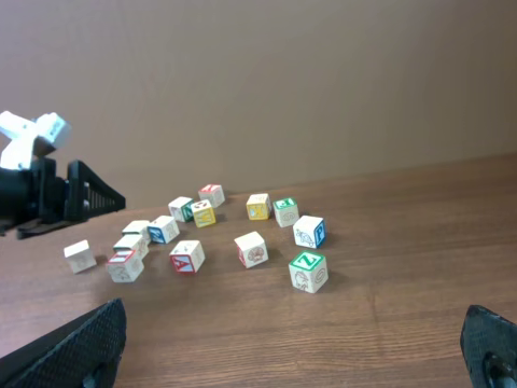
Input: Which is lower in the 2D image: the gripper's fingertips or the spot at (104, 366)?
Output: the spot at (104, 366)
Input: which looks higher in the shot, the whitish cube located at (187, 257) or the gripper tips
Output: the whitish cube located at (187, 257)
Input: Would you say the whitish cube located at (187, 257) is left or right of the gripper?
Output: left
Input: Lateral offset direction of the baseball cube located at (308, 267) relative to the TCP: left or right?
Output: right
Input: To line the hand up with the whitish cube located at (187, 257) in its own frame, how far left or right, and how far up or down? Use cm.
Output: 13 left and 18 down
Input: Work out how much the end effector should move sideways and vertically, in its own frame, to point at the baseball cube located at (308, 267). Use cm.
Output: 1 right and 15 down
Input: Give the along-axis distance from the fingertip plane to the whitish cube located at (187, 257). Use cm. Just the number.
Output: 29
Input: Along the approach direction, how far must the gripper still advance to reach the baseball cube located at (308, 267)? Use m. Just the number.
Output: 0.23
